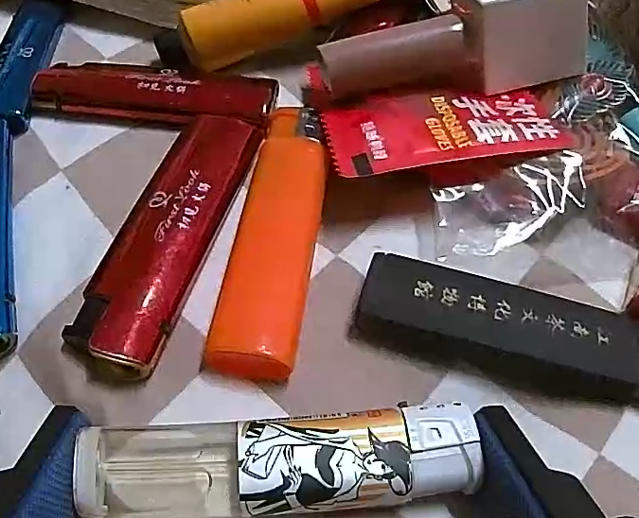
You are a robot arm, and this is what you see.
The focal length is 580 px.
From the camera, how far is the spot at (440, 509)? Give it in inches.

4.1 in.

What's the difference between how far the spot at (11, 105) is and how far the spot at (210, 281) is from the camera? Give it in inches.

1.1 in.

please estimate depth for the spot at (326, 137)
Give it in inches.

6.1 in.

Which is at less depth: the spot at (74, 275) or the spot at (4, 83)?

The spot at (74, 275).

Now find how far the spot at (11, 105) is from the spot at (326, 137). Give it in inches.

3.9 in.

